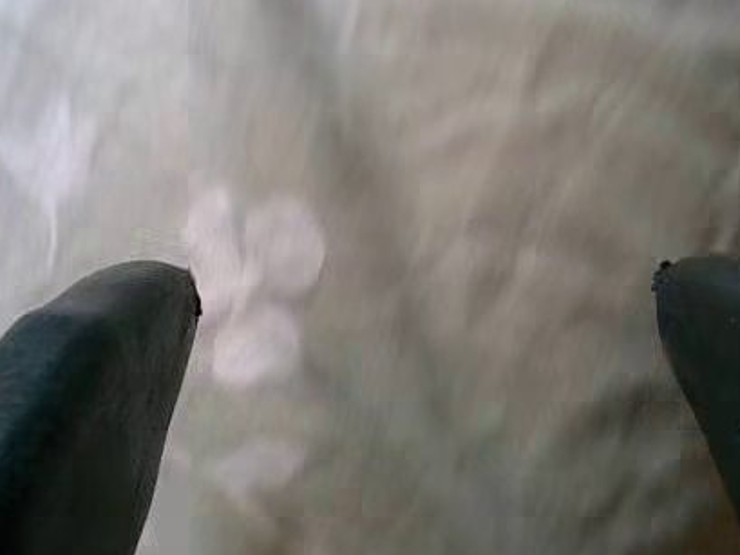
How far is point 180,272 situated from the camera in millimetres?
104

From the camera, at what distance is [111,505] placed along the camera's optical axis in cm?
7.5

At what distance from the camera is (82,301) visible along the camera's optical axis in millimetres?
81

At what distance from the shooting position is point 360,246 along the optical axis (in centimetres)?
15.1

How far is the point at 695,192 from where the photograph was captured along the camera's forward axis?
146mm

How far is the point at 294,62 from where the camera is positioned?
0.501 ft

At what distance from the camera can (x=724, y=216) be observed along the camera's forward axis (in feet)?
0.48

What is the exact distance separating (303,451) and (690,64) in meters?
0.11

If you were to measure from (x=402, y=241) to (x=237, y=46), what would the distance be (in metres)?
0.06

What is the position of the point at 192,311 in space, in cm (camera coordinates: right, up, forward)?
(-2.6, -0.5, 10.7)

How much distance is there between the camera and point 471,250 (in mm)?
145

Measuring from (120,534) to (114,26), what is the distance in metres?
0.12

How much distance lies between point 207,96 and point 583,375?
9.8 centimetres

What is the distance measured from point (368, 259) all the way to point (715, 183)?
0.07 metres

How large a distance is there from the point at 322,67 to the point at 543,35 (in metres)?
0.05

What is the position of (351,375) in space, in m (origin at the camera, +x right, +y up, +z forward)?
(-0.004, -0.020, 0.150)

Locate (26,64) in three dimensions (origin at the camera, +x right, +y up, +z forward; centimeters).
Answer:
(-7.8, 4.9, 16.7)

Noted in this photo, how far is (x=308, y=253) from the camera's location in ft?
0.50
